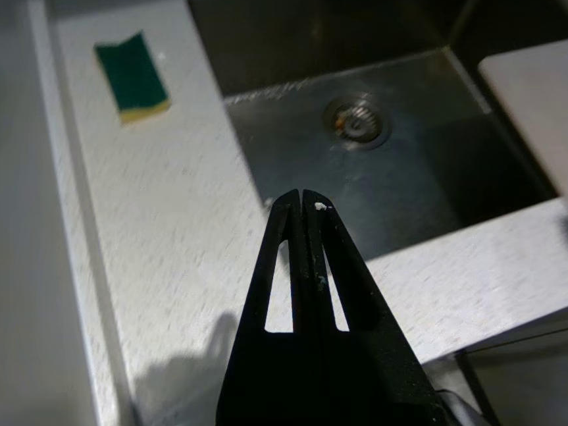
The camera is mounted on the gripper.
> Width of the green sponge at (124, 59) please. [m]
0.048 m.
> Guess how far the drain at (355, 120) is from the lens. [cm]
72.9 cm.
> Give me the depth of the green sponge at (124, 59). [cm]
44.7 cm.
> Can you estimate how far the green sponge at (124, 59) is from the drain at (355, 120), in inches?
16.2 in.
